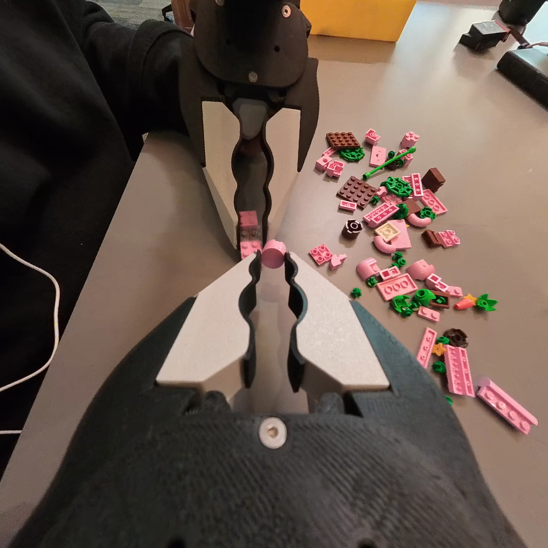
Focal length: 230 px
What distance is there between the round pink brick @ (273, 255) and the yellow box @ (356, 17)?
47.5 centimeters
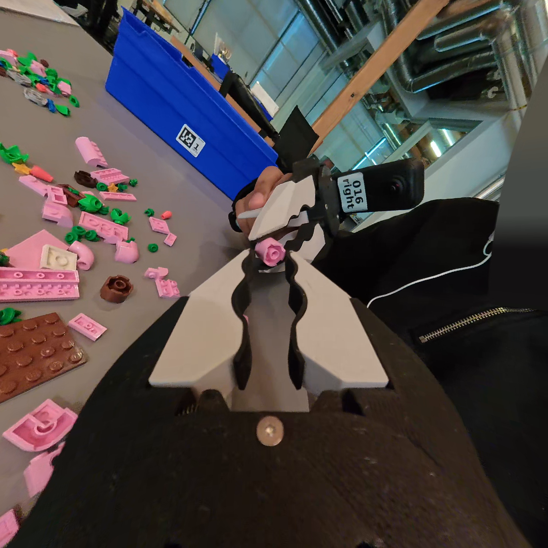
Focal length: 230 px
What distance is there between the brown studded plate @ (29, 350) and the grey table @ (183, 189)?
26.6 centimeters
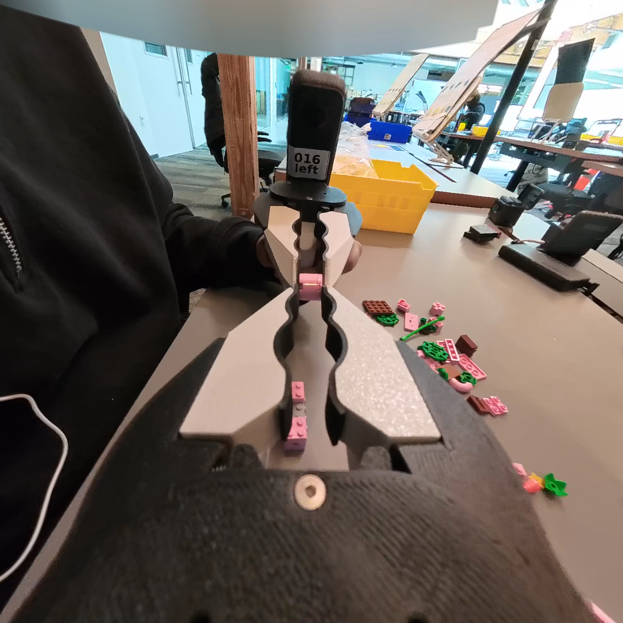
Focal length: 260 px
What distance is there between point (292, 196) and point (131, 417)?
22.4 centimeters
